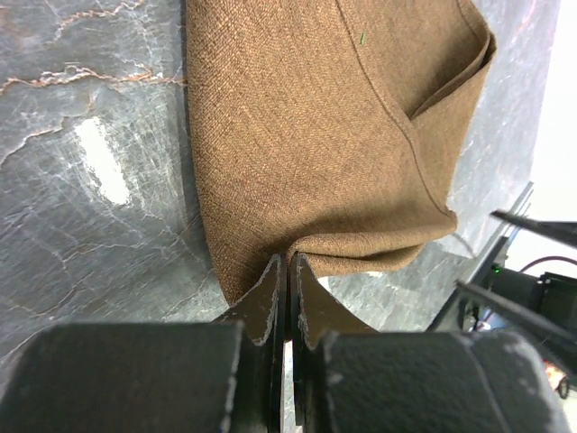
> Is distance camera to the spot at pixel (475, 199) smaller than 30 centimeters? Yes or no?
No
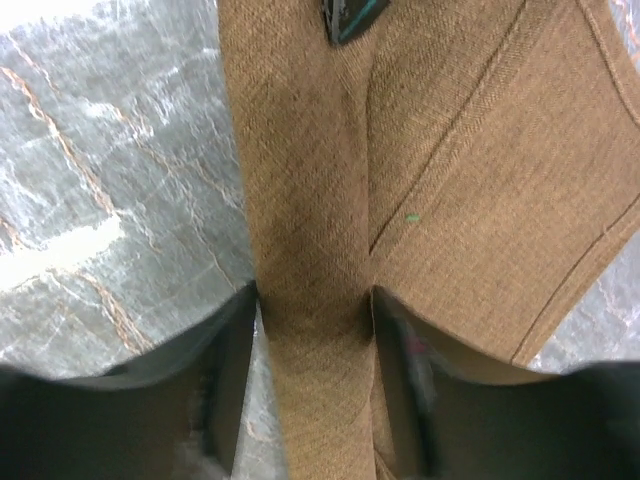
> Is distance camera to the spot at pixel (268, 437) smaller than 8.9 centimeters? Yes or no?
No
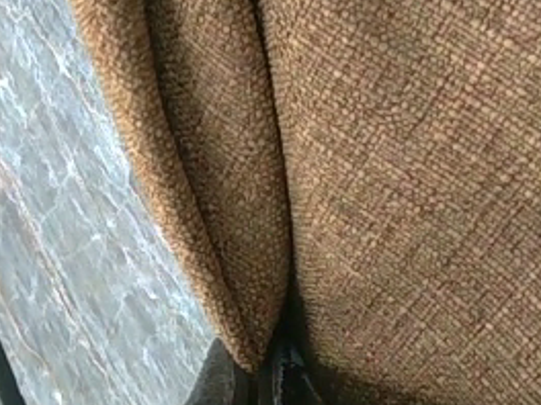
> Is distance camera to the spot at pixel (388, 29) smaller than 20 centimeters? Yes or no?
Yes
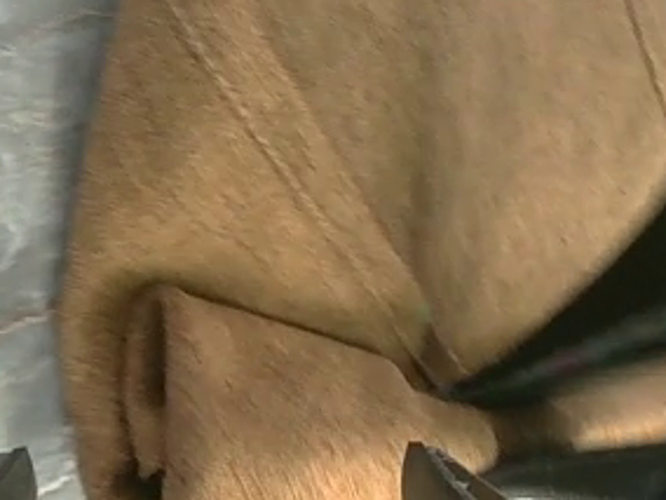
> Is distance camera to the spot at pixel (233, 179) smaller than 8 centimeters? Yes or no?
No
